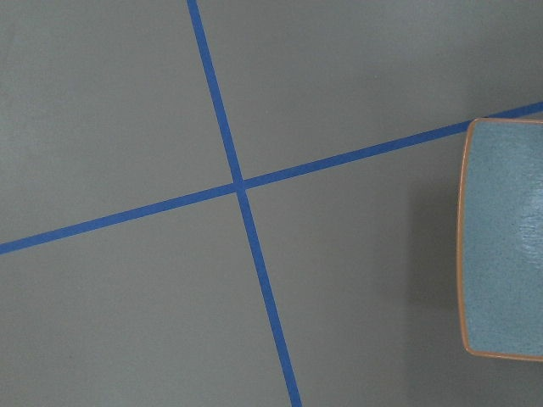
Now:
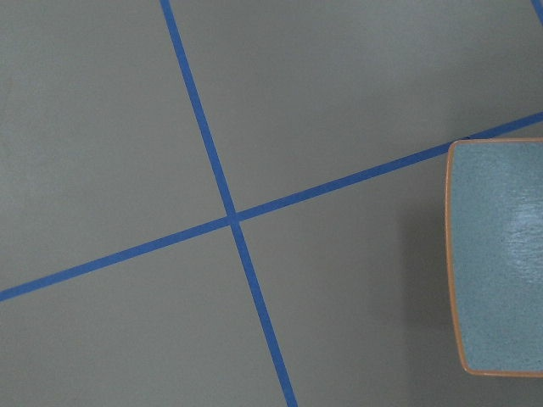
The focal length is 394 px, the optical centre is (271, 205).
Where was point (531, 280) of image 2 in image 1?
[539, 265]
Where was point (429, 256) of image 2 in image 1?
[436, 236]
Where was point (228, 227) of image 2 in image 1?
[234, 194]
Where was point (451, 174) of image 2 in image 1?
[469, 152]
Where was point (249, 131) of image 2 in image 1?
[261, 96]
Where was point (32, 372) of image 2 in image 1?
[27, 329]
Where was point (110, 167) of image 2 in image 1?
[115, 125]
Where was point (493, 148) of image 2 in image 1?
[513, 129]
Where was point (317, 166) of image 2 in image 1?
[329, 137]
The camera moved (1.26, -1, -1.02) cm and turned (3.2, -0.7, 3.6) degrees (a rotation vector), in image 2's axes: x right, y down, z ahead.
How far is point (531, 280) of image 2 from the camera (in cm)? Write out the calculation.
In image 1: (539, 265)
Lens distortion: small
With the camera's turn undone = (539, 265) rotated by (-3.2, 0.7, -3.6) degrees = (553, 271)
Parallax in x = 553 − 531 = 22 px
Pixels from centre = 553 − 271 = 282 px
Depth = (focal length × move right − pixels from centre × move ahead) ÷ parallax = (394 × 1.26 − 282 × (-1.02)) ÷ 22 = (496.44 − (-287.64)) ÷ 22 = 784.08 ÷ 22 = 35.6 cm
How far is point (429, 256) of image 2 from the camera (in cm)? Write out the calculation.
In image 1: (436, 236)
Lens distortion: small
With the camera's turn undone = (436, 236) rotated by (-3.2, 0.7, -3.6) degrees = (445, 248)
Parallax in x = 445 − 429 = 16 px
Pixels from centre = 445 − 271 = 174 px
Depth = (focal length × move right − pixels from centre × move ahead) ÷ parallax = (394 × 1.26 − 174 × (-1.02)) ÷ 16 = (496.44 − (-177.48)) ÷ 16 = 673.92 ÷ 16 = 42.1 cm
